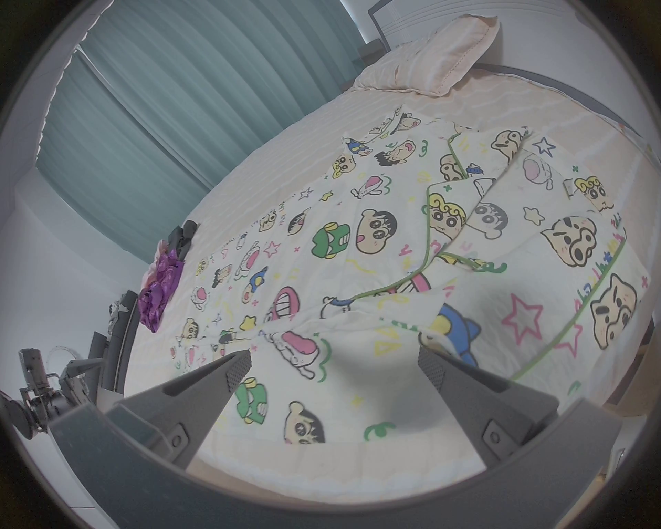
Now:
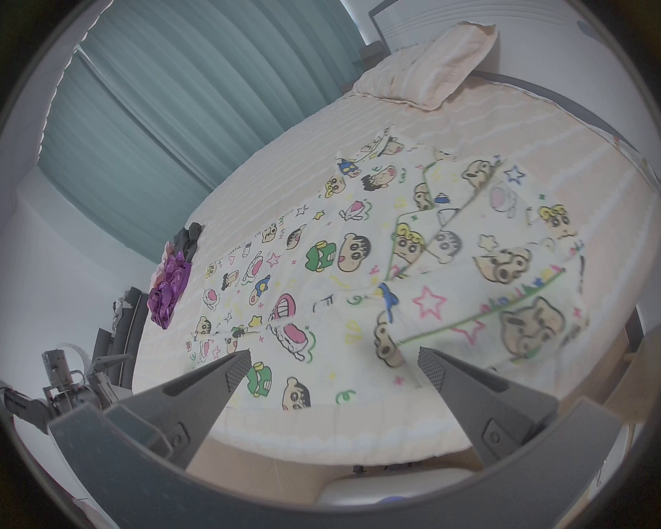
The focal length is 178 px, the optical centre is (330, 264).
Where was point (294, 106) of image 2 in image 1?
[294, 105]
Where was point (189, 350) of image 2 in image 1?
[174, 357]
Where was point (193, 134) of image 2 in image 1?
[191, 133]
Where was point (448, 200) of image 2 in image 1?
[481, 171]
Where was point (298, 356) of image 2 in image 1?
[306, 372]
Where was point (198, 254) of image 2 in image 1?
[191, 252]
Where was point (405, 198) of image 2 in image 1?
[429, 172]
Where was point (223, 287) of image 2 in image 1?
[214, 284]
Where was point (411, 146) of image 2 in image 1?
[429, 120]
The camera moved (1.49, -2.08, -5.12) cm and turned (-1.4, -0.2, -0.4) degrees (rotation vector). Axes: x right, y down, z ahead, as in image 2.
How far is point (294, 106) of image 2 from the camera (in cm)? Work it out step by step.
In image 1: (294, 105)
Lens distortion: too large to triangulate
Depth ≈ 108.3 cm
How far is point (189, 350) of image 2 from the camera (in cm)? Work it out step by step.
In image 1: (174, 357)
Lens distortion: too large to triangulate
Depth ≈ 28.3 cm
